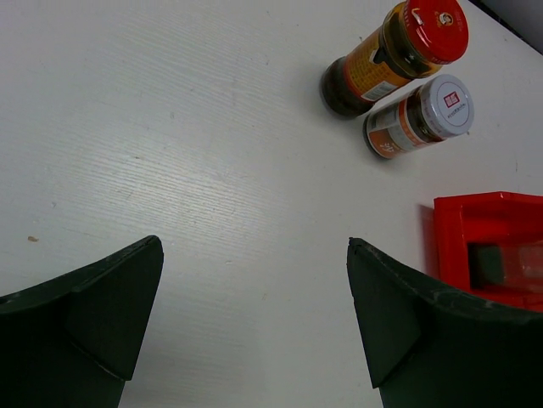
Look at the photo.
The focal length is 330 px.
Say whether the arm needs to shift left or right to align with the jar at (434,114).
Right, as far as I can tell.
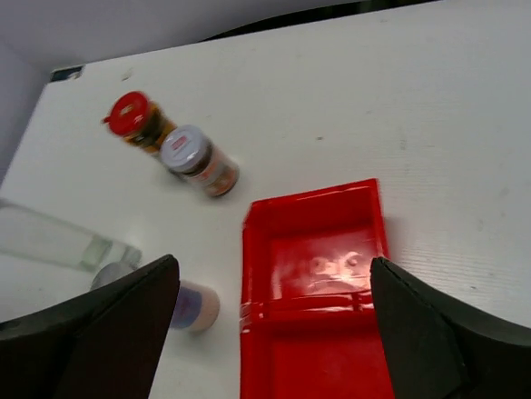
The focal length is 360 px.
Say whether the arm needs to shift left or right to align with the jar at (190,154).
Left, as far as I can tell.
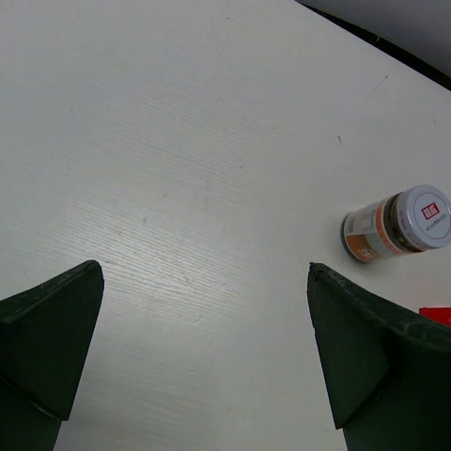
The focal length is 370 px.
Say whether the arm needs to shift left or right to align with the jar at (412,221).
Right, as far as I can tell.
